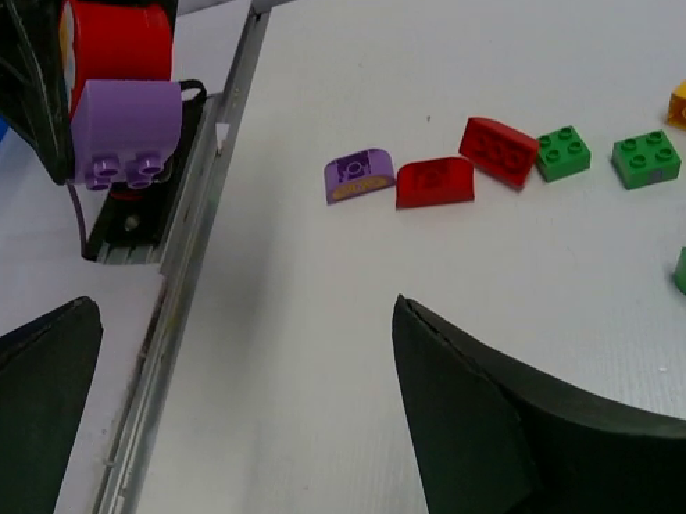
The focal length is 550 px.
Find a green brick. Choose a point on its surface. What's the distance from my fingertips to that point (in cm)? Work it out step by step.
Where the fingertips would meet: at (246, 309), depth: about 14.9 cm
Green brick: at (645, 160), depth: about 37.2 cm
Forward = object depth - fingertip depth = 37.2 - 14.9 = 22.3 cm
Right of the fingertips: about 26.6 cm
Down from the fingertips: about -7.7 cm
Straight-line distance = sqrt(forward^2 + right^2 + down^2) = sqrt(22.3^2 + 26.6^2 + (-7.7)^2) = 35.6 cm
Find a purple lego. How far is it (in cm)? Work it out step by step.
Location: (357, 174)
Edges: (325, 184), (392, 164)
Size in the image = sqrt((392 - 325)^2 + (184 - 164)^2) = 70 px
True size: about 6.1 cm
Distance = focal length * true size / size in the image = 550 * 6.1 / 70 = 47.9 cm
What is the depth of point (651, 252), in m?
0.360
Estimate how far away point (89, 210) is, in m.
0.642
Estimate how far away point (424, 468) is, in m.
0.121
